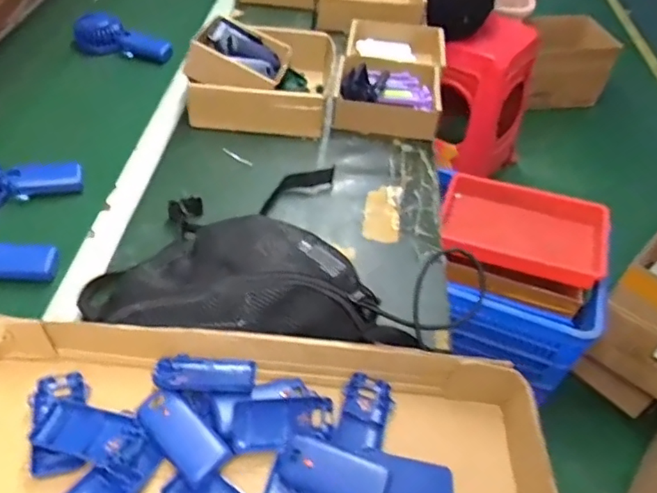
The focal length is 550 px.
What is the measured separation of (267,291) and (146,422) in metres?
0.16

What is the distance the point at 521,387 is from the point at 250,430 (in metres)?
0.24

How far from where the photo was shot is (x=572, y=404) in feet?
4.88

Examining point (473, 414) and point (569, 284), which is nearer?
point (473, 414)

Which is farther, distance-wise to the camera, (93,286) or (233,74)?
(233,74)

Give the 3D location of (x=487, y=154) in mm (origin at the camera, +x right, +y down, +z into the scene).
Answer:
(489, -285, 1732)

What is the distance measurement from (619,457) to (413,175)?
3.742 ft

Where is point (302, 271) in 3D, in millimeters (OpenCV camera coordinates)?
(-25, 24, 529)

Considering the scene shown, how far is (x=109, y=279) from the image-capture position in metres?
0.57

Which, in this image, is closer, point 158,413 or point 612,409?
point 158,413

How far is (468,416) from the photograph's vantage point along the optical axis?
54.3 cm

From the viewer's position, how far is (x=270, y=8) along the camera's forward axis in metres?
1.14

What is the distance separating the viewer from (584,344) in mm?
1150

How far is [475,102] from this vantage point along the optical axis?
1630 millimetres

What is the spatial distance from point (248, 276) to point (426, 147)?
43.7 cm

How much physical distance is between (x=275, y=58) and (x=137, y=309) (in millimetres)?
513

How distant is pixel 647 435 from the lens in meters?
1.39

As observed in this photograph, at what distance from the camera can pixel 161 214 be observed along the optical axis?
26.96 inches

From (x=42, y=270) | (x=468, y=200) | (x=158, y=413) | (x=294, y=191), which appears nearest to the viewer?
(x=158, y=413)

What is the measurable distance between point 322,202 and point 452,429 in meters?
0.33

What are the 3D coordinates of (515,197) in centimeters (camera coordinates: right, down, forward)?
(46.6, -12.3, 140.9)

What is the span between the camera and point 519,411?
50.5cm

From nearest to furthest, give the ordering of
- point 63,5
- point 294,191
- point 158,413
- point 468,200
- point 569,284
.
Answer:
point 158,413, point 294,191, point 63,5, point 569,284, point 468,200
